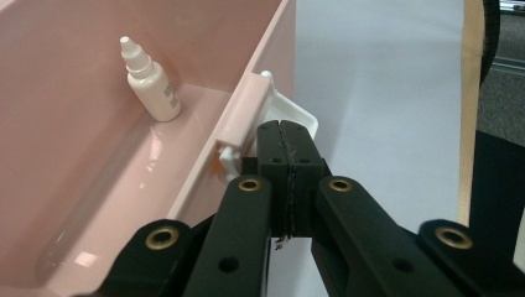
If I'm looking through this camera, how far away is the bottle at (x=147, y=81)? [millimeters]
Approximately 214 millimeters.
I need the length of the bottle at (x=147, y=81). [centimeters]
About 8 centimeters, I think.
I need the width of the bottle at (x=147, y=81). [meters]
I'd put it at 0.03 meters.
